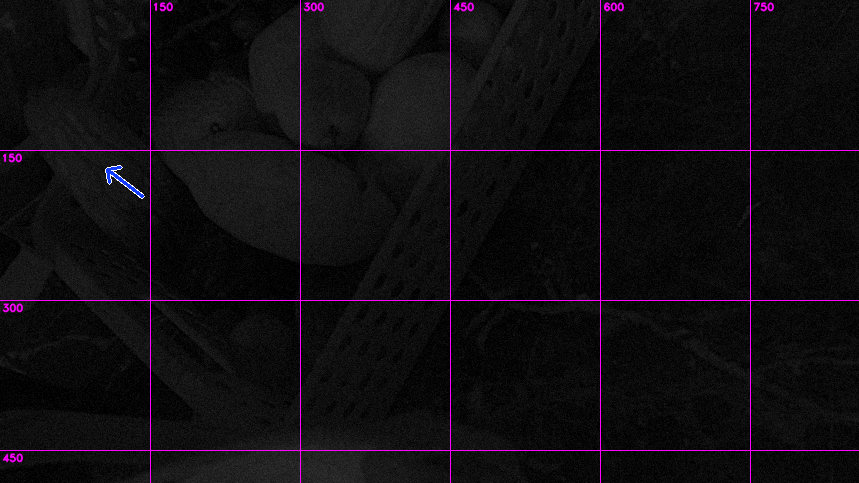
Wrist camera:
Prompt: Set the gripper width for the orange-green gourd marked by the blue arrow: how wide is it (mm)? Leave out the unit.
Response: 45

